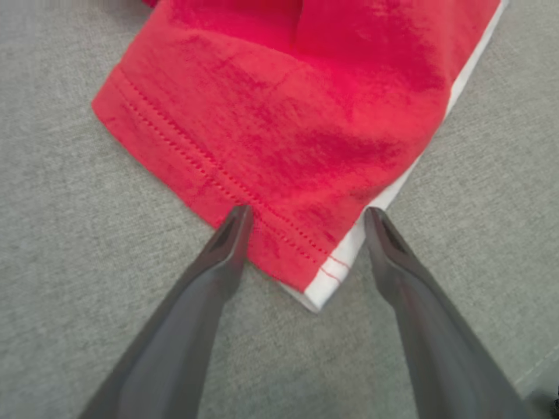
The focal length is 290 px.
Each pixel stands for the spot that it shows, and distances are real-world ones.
**Question:** What's the as-the-crow-flies distance from the spot at pixel (279, 113) to the spot at pixel (180, 119)?
**Answer:** Best guess: 0.035 meters.

**Question:** I need to know if the spot at pixel (40, 142) is closer than 0.07 meters to the camera.
**Answer:** No

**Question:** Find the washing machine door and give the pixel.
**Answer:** I don't see any washing machine door in this image.

**Question:** Let me know the depth of the garment located at (287, 116).
**Answer:** Roughly 0.097 meters from the viewpoint.

